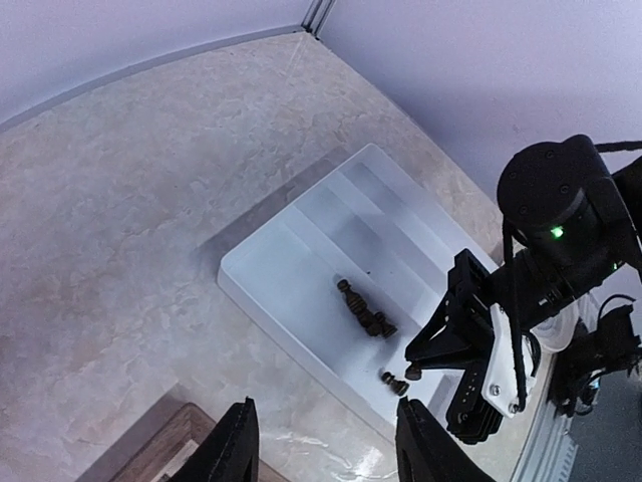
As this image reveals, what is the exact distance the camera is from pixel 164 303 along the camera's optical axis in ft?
0.920

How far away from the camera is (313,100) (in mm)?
497

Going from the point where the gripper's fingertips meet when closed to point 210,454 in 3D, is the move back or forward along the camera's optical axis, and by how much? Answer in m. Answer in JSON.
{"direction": "back", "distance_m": 0.029}

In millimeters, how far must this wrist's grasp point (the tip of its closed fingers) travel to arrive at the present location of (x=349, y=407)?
229

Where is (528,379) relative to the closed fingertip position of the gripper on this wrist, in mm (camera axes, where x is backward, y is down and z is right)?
(-107, 43, 139)

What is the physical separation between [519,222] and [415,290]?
0.232 metres

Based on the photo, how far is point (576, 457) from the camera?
1.228 ft

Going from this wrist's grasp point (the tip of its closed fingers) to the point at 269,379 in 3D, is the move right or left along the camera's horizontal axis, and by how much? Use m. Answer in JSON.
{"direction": "left", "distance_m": 0.047}

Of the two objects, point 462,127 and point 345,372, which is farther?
point 462,127

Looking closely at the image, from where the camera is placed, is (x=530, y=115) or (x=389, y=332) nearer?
(x=389, y=332)

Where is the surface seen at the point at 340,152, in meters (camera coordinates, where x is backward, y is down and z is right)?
(-0.464, -0.119, 0.025)

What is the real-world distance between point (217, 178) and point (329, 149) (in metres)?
0.163

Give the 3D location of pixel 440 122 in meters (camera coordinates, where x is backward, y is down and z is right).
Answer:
(-0.631, -0.230, 0.228)

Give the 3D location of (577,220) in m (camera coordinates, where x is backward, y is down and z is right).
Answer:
(-0.160, -0.012, 0.140)

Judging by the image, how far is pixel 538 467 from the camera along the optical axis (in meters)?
0.343

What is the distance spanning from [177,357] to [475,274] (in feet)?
0.814

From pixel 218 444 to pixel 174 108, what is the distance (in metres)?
0.410

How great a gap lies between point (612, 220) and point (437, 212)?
0.928 ft

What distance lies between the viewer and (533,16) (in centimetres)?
41.7

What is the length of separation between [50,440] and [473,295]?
33.8 centimetres

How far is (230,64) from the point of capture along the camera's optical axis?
465 millimetres

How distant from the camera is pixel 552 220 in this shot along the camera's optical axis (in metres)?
0.160

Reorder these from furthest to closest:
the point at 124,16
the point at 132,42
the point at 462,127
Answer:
the point at 462,127 > the point at 132,42 > the point at 124,16

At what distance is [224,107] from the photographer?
0.419 metres

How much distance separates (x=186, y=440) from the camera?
8.43 inches

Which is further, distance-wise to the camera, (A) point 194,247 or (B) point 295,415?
(A) point 194,247

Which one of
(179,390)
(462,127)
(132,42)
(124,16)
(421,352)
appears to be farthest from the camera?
(462,127)
